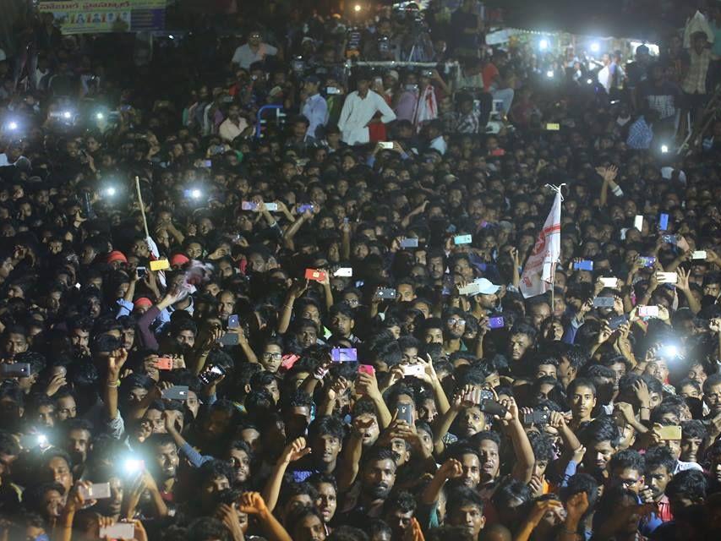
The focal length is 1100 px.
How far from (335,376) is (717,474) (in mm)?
2312

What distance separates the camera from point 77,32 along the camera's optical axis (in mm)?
15240

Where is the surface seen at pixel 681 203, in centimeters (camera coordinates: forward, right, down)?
(1210, 355, -74)

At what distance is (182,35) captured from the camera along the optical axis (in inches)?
613

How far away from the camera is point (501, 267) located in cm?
1009

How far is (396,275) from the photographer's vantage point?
9.66 metres

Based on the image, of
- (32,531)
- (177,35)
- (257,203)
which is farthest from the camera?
(177,35)

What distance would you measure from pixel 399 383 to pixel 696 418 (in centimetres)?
194

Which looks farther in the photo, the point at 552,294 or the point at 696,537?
the point at 552,294

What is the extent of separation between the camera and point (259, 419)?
648 cm

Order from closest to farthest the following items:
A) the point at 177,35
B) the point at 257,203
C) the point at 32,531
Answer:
the point at 32,531 < the point at 257,203 < the point at 177,35

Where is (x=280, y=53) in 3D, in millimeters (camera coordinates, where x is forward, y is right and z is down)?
(14996, -1097, -2962)

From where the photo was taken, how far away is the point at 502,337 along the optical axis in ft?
27.8

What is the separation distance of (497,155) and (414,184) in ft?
5.87

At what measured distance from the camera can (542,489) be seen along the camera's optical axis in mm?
5961

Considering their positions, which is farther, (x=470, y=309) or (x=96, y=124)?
(x=96, y=124)

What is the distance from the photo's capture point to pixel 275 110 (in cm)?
1376

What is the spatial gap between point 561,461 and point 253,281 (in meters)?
3.63

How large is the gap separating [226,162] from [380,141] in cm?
210

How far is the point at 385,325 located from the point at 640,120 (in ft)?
24.0

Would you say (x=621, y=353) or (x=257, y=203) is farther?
(x=257, y=203)

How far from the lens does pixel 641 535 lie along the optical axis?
18.4ft

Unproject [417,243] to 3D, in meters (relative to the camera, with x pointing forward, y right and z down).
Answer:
(9.92, 0.51, -0.25)
